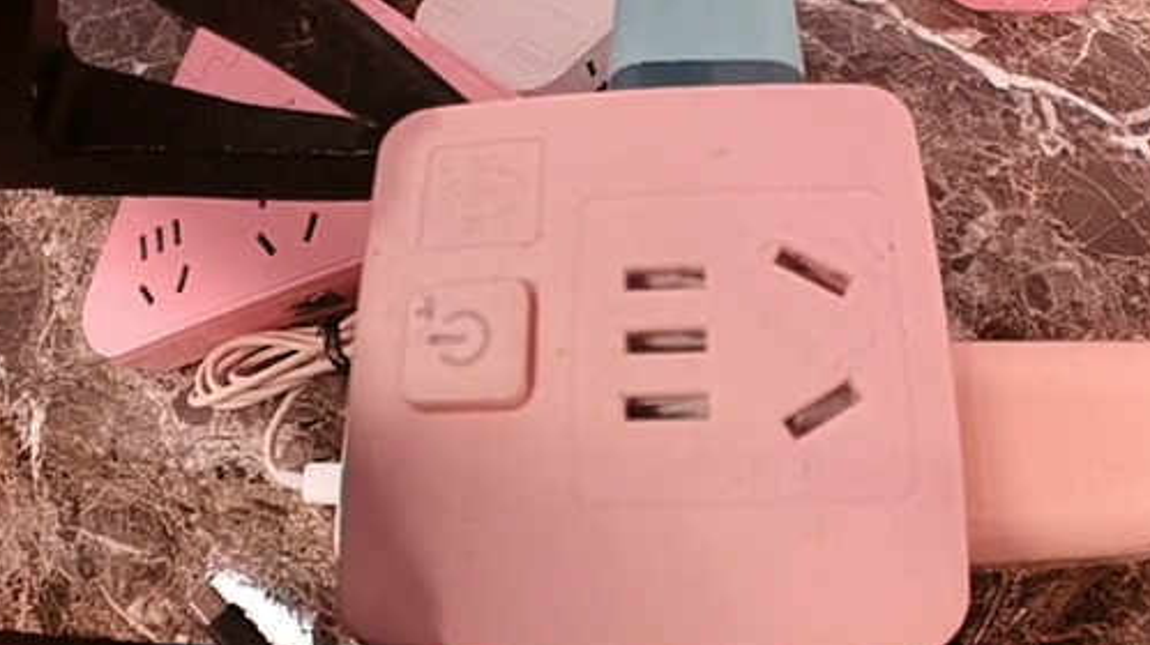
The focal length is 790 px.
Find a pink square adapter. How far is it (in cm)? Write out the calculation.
Position in the image: (655, 425)
Edges: (353, 375), (950, 375)
Span in pixels = 950 - 353 = 597 px
Actual span ≈ 5.7 cm
Depth = focal length * actual span / span in pixels = 790 * 5.7 / 597 = 7.5 cm
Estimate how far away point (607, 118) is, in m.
0.079
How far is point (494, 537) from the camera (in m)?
0.070
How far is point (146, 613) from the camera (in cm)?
20.3
